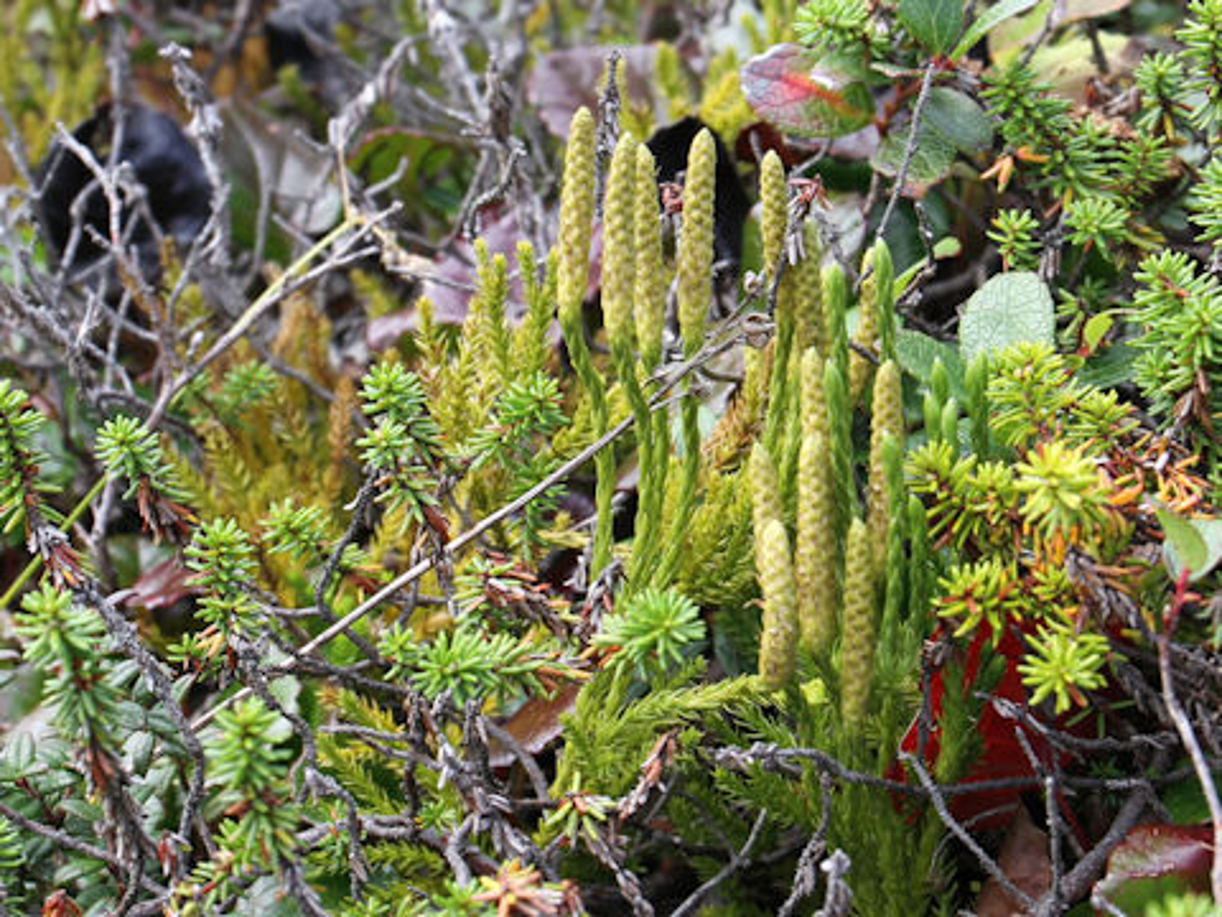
Jaw opening for the reddish leaf at [991, 734]?
Answer:
18 mm
length the yellow-green spore cone at [696, 240] please
Answer:
27 mm
Let's figure out how wide the green broad leaf at [808, 92] is.
Answer:
13 mm
How much is the width of the yellow-green spore cone at [696, 240]?
Answer:
4 mm
How long is the green broad leaf at [808, 92], as best you can tell?
Answer:
20 mm
